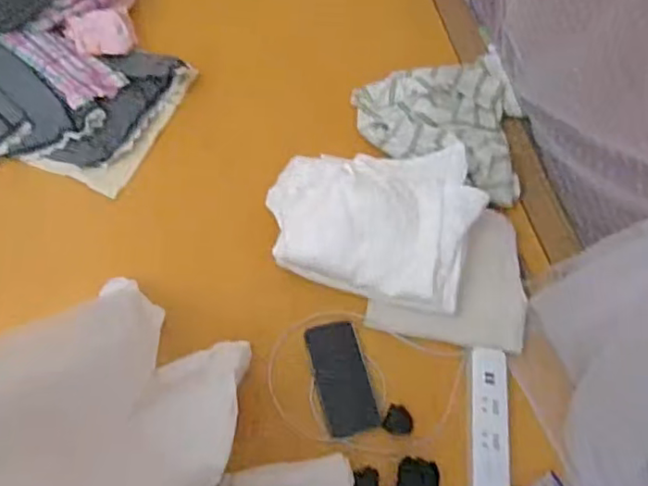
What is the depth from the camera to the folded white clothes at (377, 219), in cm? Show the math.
Edges: (265, 202), (488, 202)
Real size across the line of sight: about 33.0 cm
Size in pixels = 488 - 265 = 223 px
Focal length: about 590 px
Depth = focal length * real size / size in pixels = 590 * 33.0 / 223 = 87.3 cm
